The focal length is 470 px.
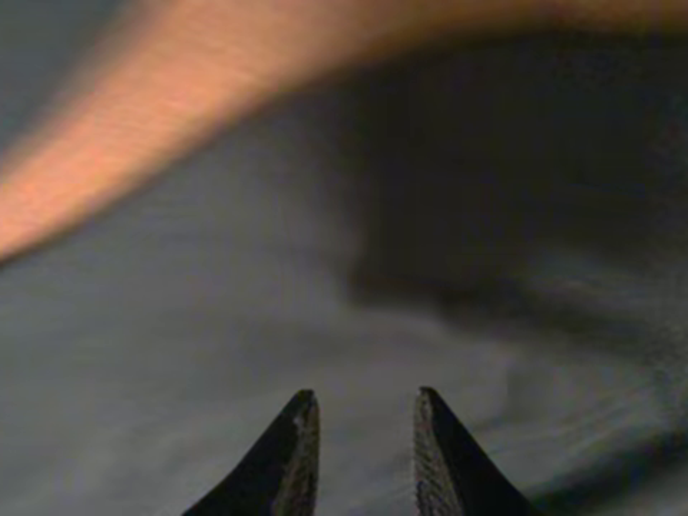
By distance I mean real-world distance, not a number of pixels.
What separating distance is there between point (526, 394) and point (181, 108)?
0.378 ft

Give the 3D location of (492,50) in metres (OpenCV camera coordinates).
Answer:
(0.031, -0.043, 0.095)

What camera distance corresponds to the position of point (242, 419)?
0.488 feet

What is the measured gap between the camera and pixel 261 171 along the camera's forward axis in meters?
0.120

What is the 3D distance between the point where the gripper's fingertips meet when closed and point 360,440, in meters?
0.047

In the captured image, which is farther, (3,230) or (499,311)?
(3,230)

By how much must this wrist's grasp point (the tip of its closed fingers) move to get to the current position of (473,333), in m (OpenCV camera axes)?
(0.029, -0.015, 0.021)

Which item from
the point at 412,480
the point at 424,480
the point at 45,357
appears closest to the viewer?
the point at 424,480

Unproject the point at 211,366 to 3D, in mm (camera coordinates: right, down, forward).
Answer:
(-41, 33, 146)

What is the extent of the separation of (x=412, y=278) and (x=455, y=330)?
0.68 inches

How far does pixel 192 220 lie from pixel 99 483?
0.397ft

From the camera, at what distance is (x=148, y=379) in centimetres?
15.6

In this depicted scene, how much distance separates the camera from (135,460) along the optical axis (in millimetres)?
171

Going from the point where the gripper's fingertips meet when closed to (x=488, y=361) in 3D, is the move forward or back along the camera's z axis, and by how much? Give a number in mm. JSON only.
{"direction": "forward", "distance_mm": 22}

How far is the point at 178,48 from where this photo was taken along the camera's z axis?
0.116m

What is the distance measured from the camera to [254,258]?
129 mm

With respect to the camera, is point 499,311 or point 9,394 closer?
point 499,311

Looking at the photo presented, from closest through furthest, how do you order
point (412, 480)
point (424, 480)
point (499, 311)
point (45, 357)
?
point (424, 480) → point (499, 311) → point (412, 480) → point (45, 357)

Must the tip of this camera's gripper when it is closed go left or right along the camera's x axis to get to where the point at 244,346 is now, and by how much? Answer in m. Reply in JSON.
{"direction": "left", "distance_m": 0.034}

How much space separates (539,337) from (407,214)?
44 millimetres

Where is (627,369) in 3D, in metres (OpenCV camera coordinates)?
(0.067, 0.026, 0.107)

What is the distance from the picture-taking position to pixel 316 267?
124mm

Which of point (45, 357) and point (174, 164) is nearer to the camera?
point (174, 164)

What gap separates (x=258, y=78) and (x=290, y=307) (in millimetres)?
60

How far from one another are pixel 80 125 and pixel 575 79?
0.127m

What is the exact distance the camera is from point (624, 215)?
97 mm

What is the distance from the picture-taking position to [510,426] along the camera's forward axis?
0.398 feet
